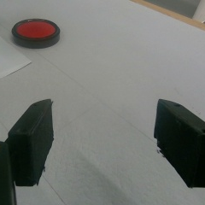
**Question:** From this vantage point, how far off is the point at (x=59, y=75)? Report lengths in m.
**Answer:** 0.218 metres.

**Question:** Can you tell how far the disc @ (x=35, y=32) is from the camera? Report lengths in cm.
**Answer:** 25.7 centimetres.

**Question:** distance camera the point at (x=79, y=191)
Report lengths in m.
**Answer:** 0.134 metres.

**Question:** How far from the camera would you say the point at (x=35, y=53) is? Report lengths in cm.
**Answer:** 24.3 centimetres.

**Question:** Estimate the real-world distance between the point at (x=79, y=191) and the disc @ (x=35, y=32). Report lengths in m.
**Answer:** 0.220 metres.

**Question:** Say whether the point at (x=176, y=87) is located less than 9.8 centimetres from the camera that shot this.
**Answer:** Nope.

